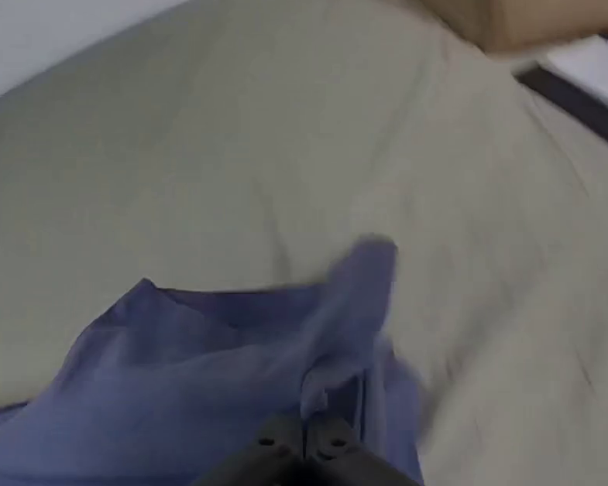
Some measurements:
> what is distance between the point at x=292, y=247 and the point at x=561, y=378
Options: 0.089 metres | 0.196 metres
0.196 metres
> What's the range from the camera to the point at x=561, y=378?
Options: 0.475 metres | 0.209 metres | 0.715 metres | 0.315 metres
0.209 metres
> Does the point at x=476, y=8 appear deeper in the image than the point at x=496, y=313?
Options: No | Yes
Yes
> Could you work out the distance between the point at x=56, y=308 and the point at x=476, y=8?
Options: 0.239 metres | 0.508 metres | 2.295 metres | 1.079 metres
0.508 metres
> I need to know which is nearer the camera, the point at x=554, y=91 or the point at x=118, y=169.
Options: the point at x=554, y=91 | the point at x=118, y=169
the point at x=554, y=91
